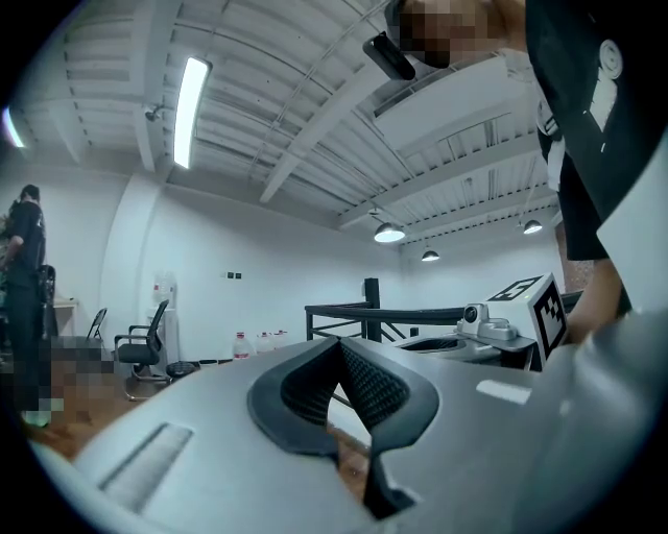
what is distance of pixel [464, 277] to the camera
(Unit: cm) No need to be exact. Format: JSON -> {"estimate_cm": 311}
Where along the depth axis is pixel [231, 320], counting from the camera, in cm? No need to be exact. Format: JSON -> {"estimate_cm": 148}
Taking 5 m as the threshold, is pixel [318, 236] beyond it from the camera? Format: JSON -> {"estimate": false}
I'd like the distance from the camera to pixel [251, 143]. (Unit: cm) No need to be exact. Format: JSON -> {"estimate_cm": 118}
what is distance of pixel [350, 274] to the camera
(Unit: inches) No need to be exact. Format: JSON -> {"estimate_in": 109}
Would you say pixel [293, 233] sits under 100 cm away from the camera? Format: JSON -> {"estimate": false}
